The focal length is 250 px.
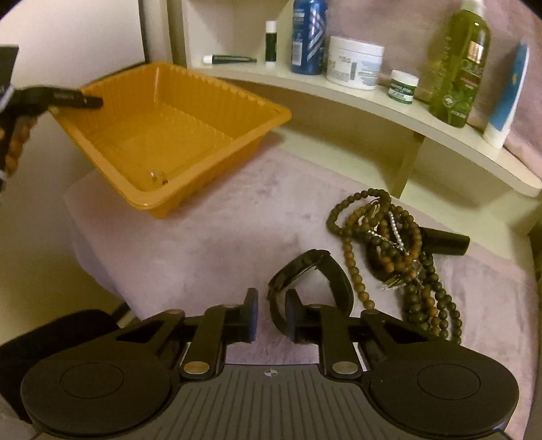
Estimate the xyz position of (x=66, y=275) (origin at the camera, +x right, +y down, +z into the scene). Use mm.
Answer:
(-533, 110, 500)

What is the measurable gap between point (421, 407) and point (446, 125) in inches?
10.62

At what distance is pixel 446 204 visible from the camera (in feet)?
0.879

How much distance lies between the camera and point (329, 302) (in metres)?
0.180

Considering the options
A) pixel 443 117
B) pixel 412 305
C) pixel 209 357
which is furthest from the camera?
pixel 443 117

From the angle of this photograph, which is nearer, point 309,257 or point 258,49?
point 309,257

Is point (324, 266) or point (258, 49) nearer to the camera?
point (324, 266)

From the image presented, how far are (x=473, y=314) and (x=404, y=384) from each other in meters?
0.199

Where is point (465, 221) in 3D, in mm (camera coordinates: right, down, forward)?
(249, -15, 249)

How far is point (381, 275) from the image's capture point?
18.9cm

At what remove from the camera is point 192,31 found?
27.7 centimetres

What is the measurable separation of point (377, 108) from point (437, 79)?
0.283ft

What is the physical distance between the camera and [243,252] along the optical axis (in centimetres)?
21.2

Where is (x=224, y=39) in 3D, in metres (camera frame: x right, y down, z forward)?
(-0.075, -0.326, 0.328)

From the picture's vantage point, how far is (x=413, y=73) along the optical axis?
222mm

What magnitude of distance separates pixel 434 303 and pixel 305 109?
329 millimetres

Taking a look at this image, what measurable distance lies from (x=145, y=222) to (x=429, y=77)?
361mm

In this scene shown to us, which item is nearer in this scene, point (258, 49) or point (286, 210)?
point (286, 210)

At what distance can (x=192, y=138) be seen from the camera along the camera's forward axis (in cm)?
32.4

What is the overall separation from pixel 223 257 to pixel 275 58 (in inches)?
11.29

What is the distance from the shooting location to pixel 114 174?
176 millimetres

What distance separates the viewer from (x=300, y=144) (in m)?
0.339

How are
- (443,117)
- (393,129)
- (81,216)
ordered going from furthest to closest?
(393,129), (81,216), (443,117)
